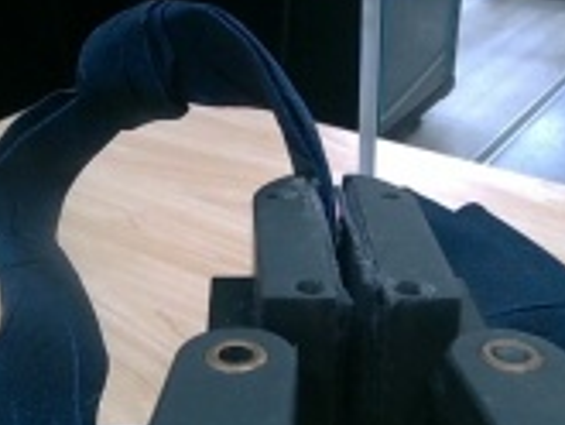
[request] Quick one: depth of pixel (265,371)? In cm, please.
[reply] 6.9 cm
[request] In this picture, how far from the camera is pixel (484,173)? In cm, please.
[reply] 50.6 cm
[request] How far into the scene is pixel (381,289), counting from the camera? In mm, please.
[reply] 79 mm
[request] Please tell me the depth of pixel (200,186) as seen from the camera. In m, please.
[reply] 0.500 m
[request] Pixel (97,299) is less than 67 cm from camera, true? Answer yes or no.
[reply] yes
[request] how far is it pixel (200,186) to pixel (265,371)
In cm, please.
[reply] 43.6 cm
